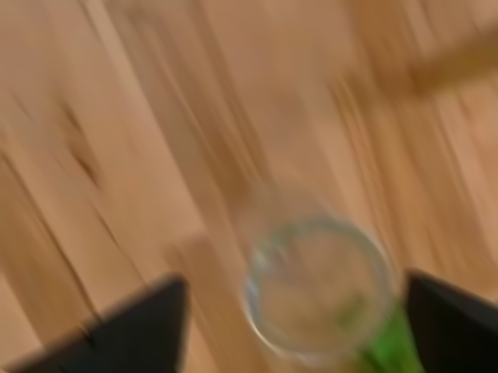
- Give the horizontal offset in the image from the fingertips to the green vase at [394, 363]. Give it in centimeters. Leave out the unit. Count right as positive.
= 8.1
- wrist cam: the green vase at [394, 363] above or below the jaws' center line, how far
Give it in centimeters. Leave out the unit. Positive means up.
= -13.3
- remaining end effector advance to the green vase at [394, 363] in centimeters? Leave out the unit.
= 13.5
